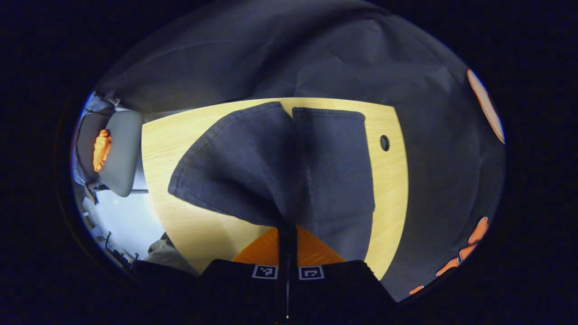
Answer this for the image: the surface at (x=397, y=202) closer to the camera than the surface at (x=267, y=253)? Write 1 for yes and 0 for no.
0

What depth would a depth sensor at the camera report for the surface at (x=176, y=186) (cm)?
around 22.7 centimetres

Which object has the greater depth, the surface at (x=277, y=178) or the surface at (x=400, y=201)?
the surface at (x=400, y=201)

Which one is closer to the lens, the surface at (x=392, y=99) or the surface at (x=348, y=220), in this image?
the surface at (x=348, y=220)

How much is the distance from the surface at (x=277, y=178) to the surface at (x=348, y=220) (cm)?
around 23.5 centimetres

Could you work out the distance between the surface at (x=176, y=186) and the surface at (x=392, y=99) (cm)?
around 77.6 centimetres

